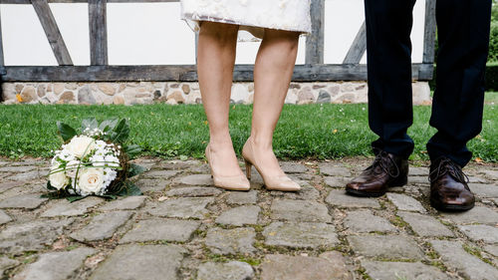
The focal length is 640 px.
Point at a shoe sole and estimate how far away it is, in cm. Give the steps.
Position in the image: (376, 193)
Endpoints: (347, 192), (407, 182)
Span in pixels = √((407 - 347)² + (192 - 182)²) = 61 px
Real span ≈ 18.2 cm
Distance from the camera = focal length · real span / span in pixels = 640 · 18.2 / 61 = 191.0 cm
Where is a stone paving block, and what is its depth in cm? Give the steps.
Position in the image: (161, 231)
Endpoints: (120, 240), (198, 227)
Span in pixels = √((198 - 120)² + (240 - 227)²) = 79 px
Real span ≈ 18.3 cm
Distance from the camera = focal length · real span / span in pixels = 640 · 18.3 / 79 = 148.3 cm
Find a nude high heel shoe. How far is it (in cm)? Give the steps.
Position in the image: (266, 178)
Endpoints: (242, 152), (297, 190)
Span in pixels = √((297 - 242)² + (190 - 152)²) = 67 px
Real span ≈ 18.5 cm
Distance from the camera = focal length · real span / span in pixels = 640 · 18.5 / 67 = 176.7 cm
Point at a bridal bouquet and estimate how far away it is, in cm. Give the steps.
Position in the image: (94, 161)
Endpoints: (47, 183), (136, 145)
Span in pixels = √((136 - 47)² + (183 - 145)²) = 97 px
Real span ≈ 26.3 cm
Distance from the camera = focal length · real span / span in pixels = 640 · 26.3 / 97 = 173.5 cm
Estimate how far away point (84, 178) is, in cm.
168.9
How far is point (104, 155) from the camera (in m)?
1.738
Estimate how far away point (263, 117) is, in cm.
179.8
